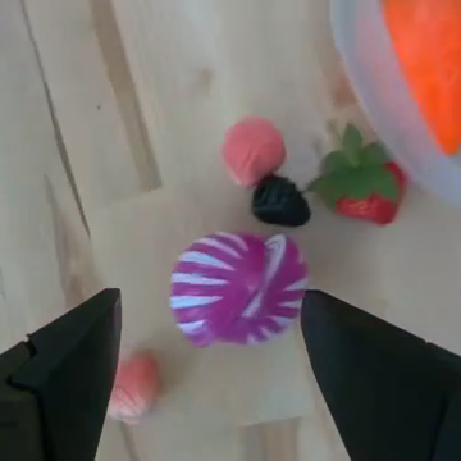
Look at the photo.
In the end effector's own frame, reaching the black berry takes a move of 35 millimetres to the right, 7 millimetres up and 80 millimetres forward.
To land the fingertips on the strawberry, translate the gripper 67 millimetres to the right, 15 millimetres up and 68 millimetres forward.
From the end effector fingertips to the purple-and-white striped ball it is 54 millimetres.
